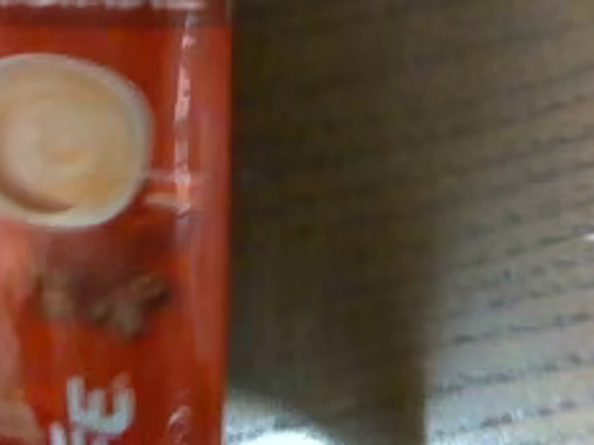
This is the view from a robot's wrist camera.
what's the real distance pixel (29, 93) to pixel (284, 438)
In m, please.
Somewhere around 0.051 m.

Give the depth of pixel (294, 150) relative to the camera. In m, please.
Around 0.090 m.

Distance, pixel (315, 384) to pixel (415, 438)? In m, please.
About 0.015 m apart.

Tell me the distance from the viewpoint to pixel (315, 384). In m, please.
Around 0.098 m.

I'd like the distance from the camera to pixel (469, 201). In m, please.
It's about 0.094 m away.

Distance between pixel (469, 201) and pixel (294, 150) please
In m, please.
That's roughly 0.020 m.

